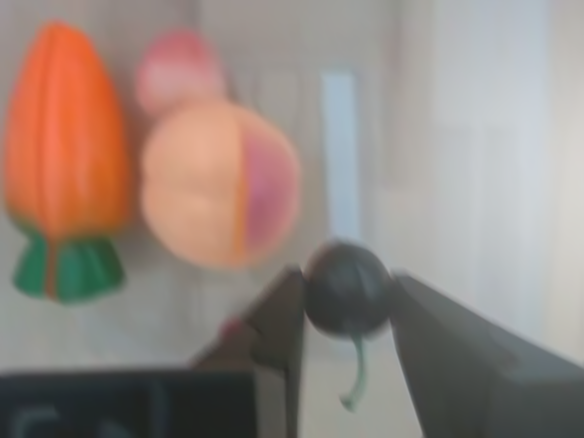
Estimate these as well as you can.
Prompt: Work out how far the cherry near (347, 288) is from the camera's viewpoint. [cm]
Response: Approximately 9.5 cm.

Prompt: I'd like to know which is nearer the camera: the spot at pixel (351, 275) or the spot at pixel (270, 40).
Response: That would be the spot at pixel (351, 275).

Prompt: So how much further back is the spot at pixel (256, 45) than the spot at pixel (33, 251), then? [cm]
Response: The spot at pixel (256, 45) sits 2.5 cm further back.

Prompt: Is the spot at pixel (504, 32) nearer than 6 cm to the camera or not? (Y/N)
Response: N

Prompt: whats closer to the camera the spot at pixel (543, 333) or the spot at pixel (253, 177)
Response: The spot at pixel (253, 177), by the look of it.

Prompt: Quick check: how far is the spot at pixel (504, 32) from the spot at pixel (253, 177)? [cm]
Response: Roughly 12.0 cm in a straight line.

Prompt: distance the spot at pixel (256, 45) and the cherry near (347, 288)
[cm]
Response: Roughly 10.6 cm.

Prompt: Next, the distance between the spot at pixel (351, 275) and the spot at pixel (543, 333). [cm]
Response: They're about 11.9 cm apart.

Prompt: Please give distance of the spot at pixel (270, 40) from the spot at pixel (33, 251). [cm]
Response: They're about 11.2 cm apart.

